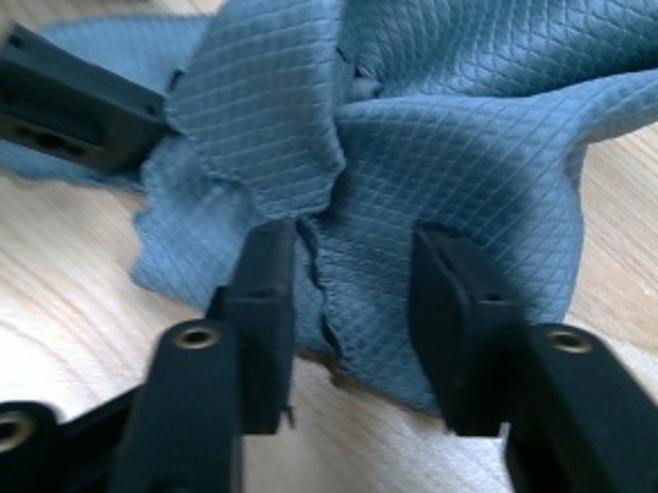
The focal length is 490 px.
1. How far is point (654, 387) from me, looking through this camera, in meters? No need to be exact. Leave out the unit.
0.12
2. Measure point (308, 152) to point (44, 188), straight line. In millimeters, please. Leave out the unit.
72
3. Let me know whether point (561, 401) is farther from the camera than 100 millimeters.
No
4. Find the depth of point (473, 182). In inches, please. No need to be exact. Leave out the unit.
3
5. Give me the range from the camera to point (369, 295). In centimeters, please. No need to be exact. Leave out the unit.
10
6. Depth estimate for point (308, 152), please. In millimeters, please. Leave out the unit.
90
